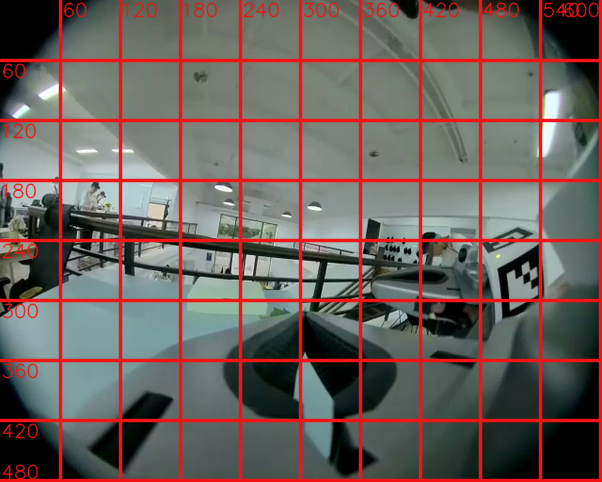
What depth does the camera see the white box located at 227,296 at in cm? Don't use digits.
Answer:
Fifty-three centimetres.
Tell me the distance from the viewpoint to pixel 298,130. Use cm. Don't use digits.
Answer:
Two hundred eighty-five centimetres.
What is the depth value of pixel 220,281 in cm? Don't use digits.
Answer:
Sixty-seven centimetres.
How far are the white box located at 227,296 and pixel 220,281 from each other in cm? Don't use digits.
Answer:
Nineteen centimetres.
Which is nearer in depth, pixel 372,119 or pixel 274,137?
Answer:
Pixel 372,119.
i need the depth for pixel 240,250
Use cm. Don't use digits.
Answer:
Eighty-five centimetres.
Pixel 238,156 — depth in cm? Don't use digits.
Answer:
Four hundred nine centimetres.
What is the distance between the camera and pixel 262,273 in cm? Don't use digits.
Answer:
Eight hundred eighty centimetres.
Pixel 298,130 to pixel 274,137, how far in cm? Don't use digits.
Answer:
Seventy-three centimetres.
